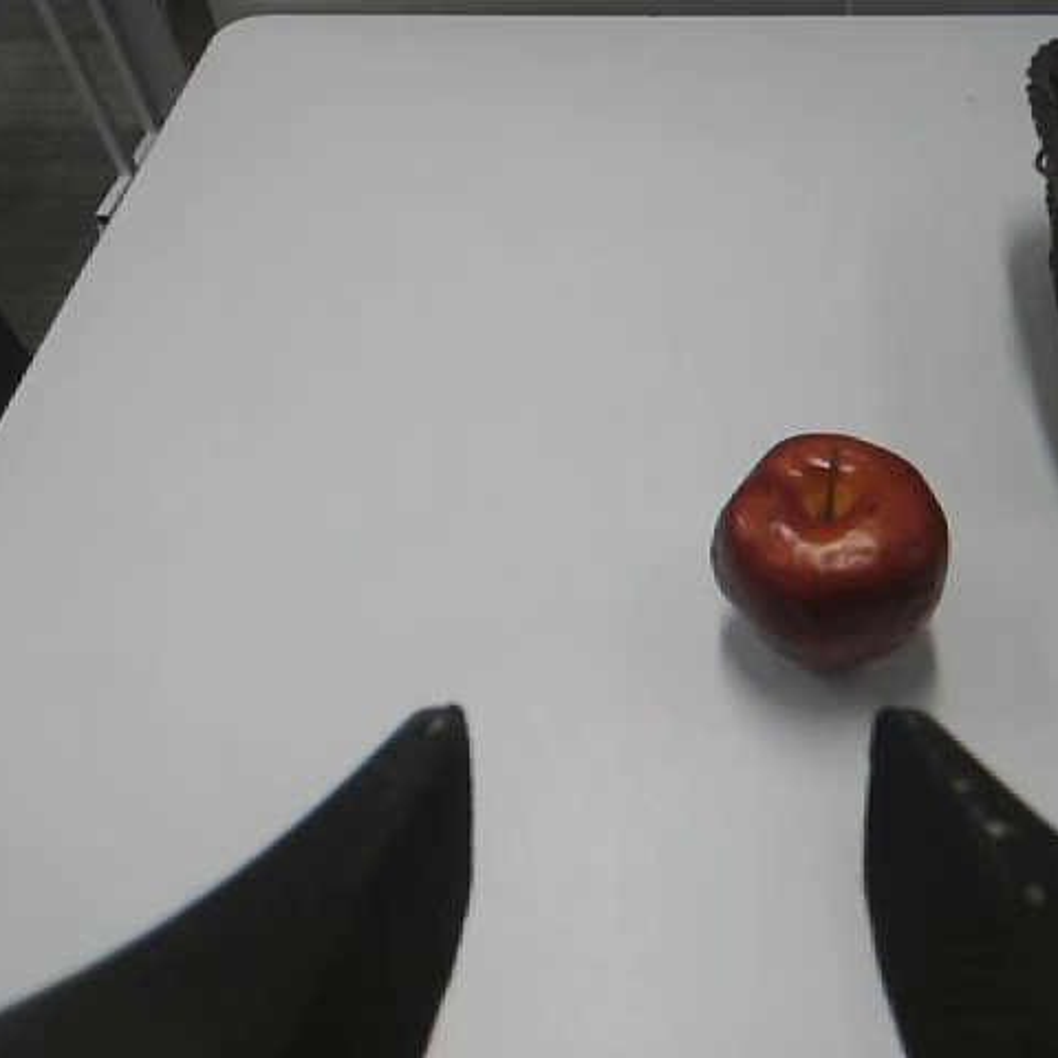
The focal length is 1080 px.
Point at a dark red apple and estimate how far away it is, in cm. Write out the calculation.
Location: (832, 534)
Opposite edges: (754, 469), (916, 631)
Apparent size = √((916 − 754)² + (631 − 469)²) = 229 px
Actual size ≈ 7.3 cm
Depth = focal length × actual size / apparent size = 1080 × 7.3 / 229 = 34.4 cm
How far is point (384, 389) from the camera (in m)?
0.475
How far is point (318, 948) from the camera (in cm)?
7.3
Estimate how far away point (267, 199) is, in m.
0.558
